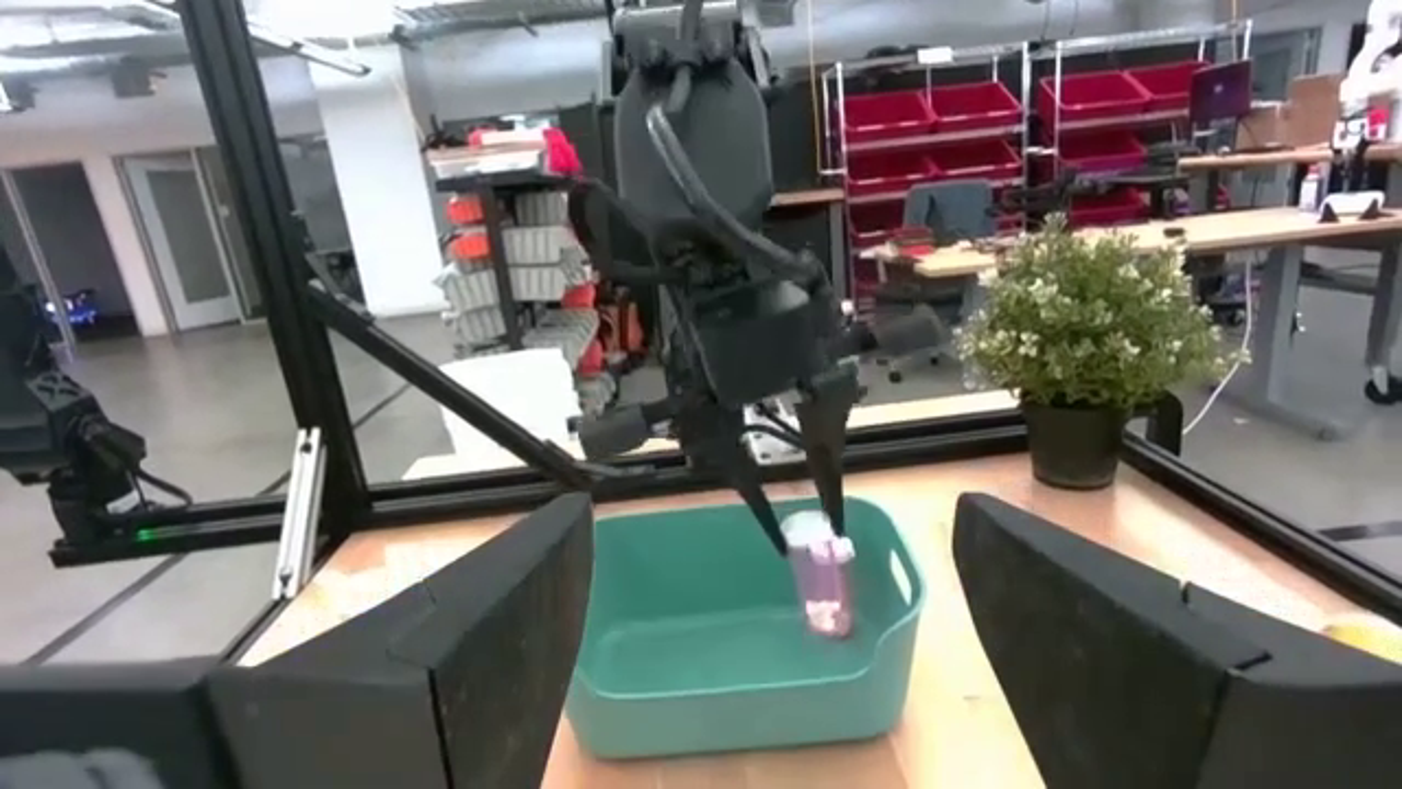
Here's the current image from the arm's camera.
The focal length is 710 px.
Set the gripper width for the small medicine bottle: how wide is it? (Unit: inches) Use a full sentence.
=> The breadth of the small medicine bottle is about 1.2 inches.
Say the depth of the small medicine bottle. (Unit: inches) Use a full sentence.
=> In camera coordinates, the small medicine bottle has a depth of 16.8 inches.
